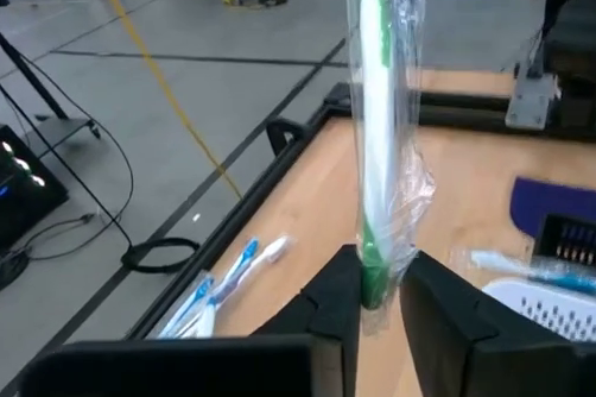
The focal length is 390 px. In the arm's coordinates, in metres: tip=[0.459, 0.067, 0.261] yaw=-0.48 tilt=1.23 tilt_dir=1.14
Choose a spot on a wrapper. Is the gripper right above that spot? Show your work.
Wrapper: pixel (385, 99)
Spot straight below the gripper: (378, 257)
Error right in the picture ≈ 0.007 m
Error up in the picture ≈ 0.015 m
Picture right, in the arm's axes = (cos(yaw), sin(yaw)) = (cos(-0.48), sin(-0.48)) = (0.887, -0.462)
Picture up, in the arm's axes = (-sin(yaw), cos(yaw)) = (0.462, 0.887)
Move = error right × picture right + error up × picture up = 0.007 × (0.887, -0.462) + 0.015 × (0.462, 0.887) = (0.013, 0.010) m
Target = tip + move = (0.459, 0.067) + (0.013, 0.010) = (0.472, 0.077) m
Distance to move = √(0.013² + 0.010²) = 0.016 m
Lined up (within 0.02 m)? 0.016 < 0.02, so yes
